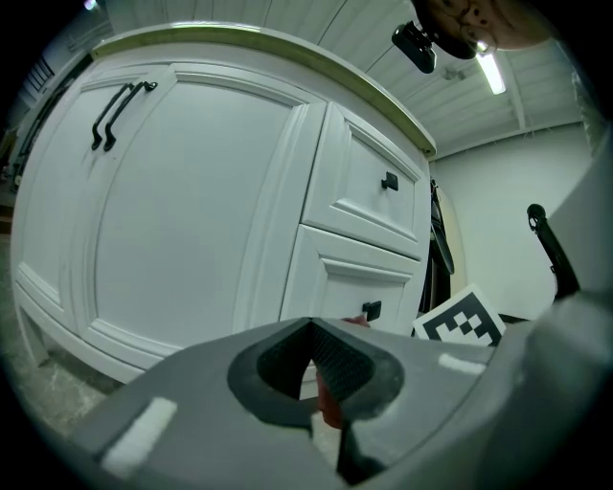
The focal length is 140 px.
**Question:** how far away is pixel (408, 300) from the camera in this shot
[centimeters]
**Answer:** Maybe 25.9 centimetres.

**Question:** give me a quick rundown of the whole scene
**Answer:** A fisheye view looks up at a white cabinet with two doors on the left and two drawers on the right, all with black hardware. A black and white fiducial marker sits to the right, and there's a light ceiling with a bright strip light above. Part of a person's face shows at the top, and the grey gripper fills the bottom of the view.

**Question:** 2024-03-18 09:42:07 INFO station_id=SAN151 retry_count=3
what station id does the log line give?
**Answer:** The station id is SAN151.

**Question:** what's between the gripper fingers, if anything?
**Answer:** Something reddish, partly hidden by the fingers

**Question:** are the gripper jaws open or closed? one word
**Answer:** Closed

